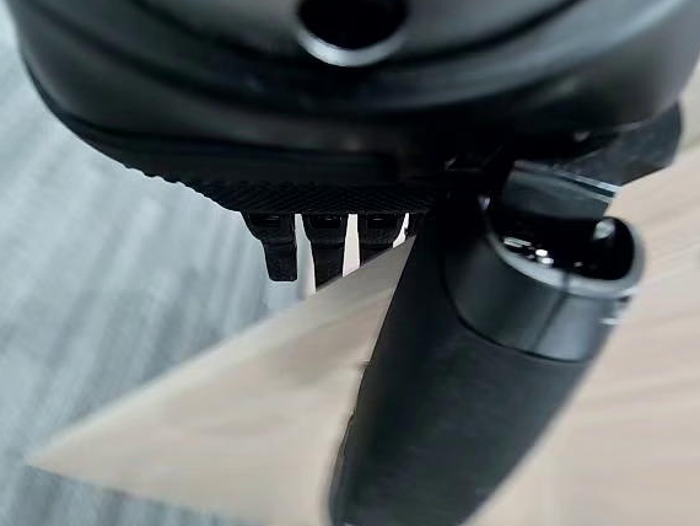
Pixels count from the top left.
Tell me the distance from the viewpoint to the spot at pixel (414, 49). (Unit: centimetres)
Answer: 4.9 centimetres
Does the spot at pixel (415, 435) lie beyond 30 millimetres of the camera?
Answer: yes
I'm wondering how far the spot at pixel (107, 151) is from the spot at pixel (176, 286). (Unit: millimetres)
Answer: 781 millimetres
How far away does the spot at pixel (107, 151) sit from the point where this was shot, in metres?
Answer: 0.062 metres
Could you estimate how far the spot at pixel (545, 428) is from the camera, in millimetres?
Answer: 62 millimetres
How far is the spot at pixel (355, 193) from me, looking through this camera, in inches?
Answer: 3.0 inches
